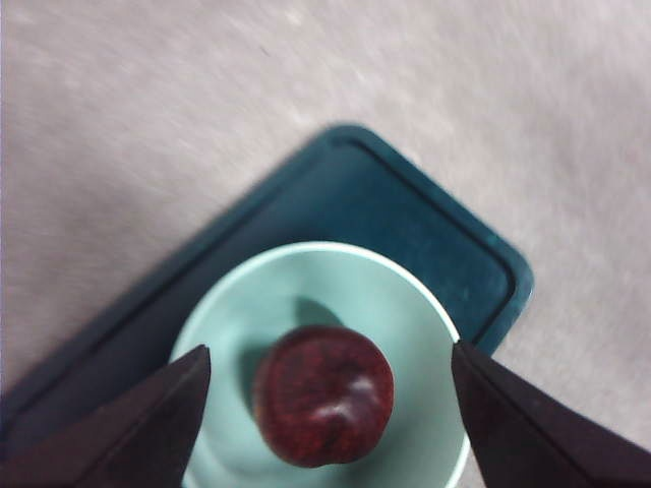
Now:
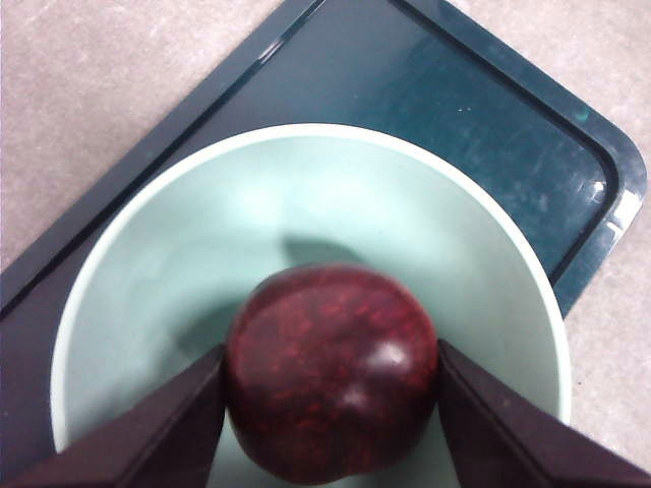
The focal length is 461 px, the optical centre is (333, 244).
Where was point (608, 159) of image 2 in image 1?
[508, 269]
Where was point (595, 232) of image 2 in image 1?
[499, 316]
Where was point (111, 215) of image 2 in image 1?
[170, 286]
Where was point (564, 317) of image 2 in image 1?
hidden
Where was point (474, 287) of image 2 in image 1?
[416, 347]
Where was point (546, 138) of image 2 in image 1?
[469, 252]
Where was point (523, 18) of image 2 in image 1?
[456, 170]
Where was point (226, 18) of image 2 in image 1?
[257, 156]
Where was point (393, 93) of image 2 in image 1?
[368, 214]
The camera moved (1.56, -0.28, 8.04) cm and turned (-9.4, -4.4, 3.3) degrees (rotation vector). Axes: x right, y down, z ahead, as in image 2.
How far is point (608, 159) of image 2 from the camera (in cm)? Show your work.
Same point in image 1: (508, 269)
Lens distortion: small
Corrected for the turn = (508, 269) rotated by (9.4, 4.4, -3.3) degrees = (550, 181)
Disparity in x = 550 - 608 = -58 px
Pixels from centre = 550 - 333 = 217 px
Depth = (focal length * move right - pixels from centre * move ahead) / disparity = (461 * 1.56 - 217 * 8.04) / (-58) = (719.16 - 1744.68) / (-58) = -1025.52 / (-58) = 17.7 cm
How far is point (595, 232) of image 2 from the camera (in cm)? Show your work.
Same point in image 1: (499, 316)
Lens distortion: small
Corrected for the turn = (499, 316) rotated by (9.4, 4.4, -3.3) degrees = (540, 230)
Disparity in x = 540 - 595 = -55 px
Pixels from centre = 540 - 333 = 207 px
Depth = (focal length * move right - pixels from centre * move ahead) / disparity = (461 * 1.56 - 207 * 8.04) / (-55) = (719.16 - 1664.28) / (-55) = -945.12 / (-55) = 17.2 cm
